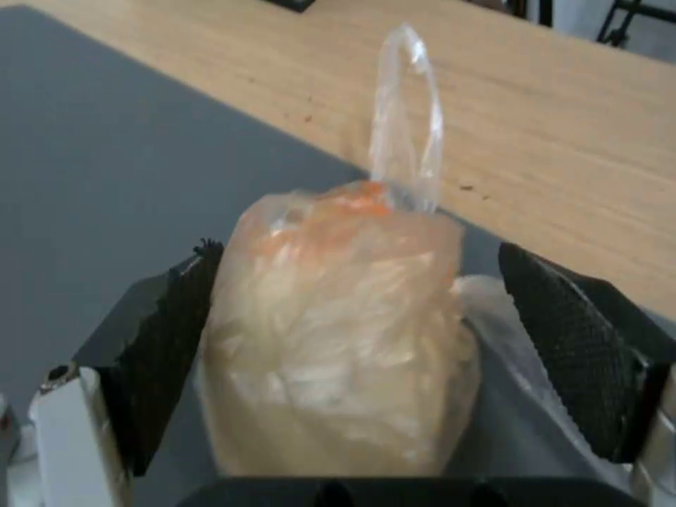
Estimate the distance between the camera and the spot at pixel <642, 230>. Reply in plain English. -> Roughly 178 millimeters from the viewpoint.
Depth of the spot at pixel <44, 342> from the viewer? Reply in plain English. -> Approximately 124 millimeters.
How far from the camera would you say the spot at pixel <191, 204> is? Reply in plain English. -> Its depth is about 164 millimeters.
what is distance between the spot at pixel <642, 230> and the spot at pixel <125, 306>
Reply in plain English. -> Straight line: 230 millimeters.
